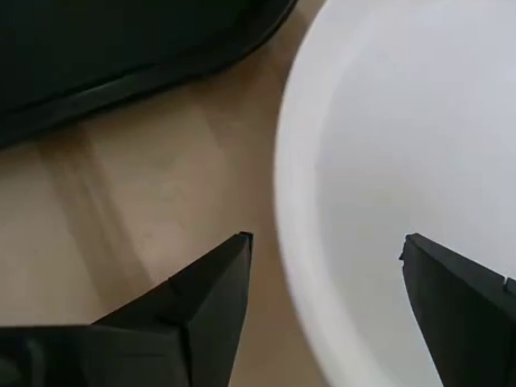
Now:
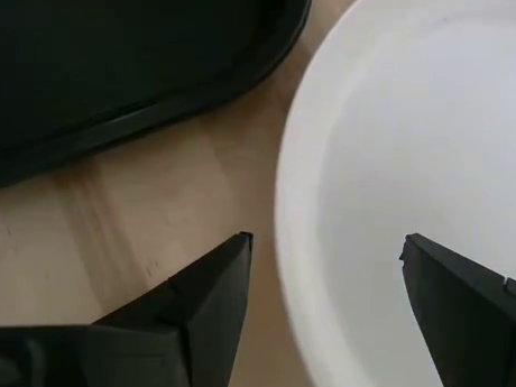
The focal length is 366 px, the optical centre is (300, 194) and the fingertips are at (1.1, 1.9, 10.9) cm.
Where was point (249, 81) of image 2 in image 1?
[238, 52]
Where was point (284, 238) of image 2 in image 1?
[285, 228]
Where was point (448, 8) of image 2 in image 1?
out of view
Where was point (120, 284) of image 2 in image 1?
[117, 264]
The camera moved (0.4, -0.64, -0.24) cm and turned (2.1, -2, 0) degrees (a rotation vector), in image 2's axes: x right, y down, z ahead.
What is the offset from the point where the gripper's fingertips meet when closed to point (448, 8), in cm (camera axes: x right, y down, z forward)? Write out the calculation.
In image 1: out of view, so can't triangulate
Depth ~ 19.3 cm
Right of the camera = (x - centre x) * depth / focal length = (448 - 300) * 19.3 / 366 = 7.8 cm
Down from the camera = (y - centre y) * depth / focal length = (8 - 194) * 19.3 / 366 = -9.8 cm
From the fingertips = (right, down, depth) - fingertips = (7.8, -9.8, 19.3) - (1.1, 1.9, 10.9) = (6.7, -11.7, 8.4) cm
Would the fingertips close on that exact spot? no
